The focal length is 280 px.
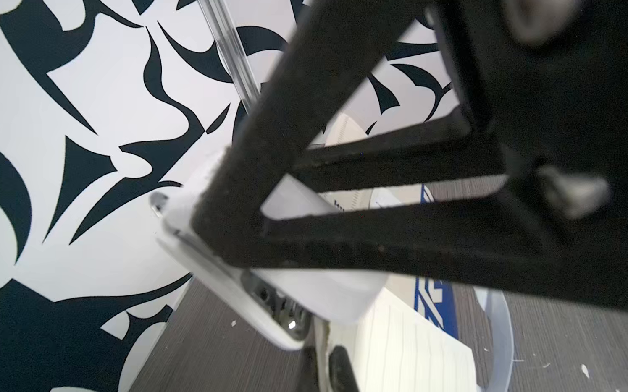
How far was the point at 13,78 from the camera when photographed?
0.942ft

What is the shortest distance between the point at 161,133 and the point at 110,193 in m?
0.12

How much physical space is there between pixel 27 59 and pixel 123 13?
0.14 m

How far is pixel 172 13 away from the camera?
45.9cm

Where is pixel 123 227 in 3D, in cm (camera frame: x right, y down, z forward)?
(-25.6, 4.0, 38.4)

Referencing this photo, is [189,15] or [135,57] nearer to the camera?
[135,57]

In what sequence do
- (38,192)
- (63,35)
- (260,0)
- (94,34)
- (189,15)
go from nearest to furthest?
(38,192) < (63,35) < (94,34) < (189,15) < (260,0)

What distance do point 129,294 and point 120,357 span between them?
0.246 ft

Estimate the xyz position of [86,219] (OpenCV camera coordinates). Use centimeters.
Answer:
(-27.4, 2.7, 34.4)

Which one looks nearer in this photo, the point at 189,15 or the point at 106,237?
the point at 106,237

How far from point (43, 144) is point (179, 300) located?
26.8 cm

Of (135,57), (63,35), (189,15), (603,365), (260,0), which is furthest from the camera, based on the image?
(260,0)

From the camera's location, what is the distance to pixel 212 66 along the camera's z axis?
544mm

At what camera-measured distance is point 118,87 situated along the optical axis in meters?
0.38

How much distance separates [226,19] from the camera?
0.55 meters

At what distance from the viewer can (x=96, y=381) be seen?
13.42 inches

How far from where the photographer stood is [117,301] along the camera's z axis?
0.37 m

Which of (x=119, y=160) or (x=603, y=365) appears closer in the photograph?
(x=603, y=365)

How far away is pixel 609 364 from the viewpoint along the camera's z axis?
25.3 cm

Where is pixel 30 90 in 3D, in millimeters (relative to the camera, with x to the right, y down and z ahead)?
(-291, -101, 299)

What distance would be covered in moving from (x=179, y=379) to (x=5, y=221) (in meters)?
0.24

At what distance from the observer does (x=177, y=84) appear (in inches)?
18.39

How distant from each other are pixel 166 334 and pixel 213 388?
0.385 ft
